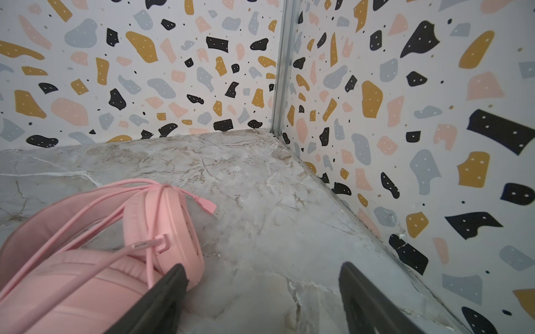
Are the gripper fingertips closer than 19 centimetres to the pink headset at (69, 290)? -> Yes.
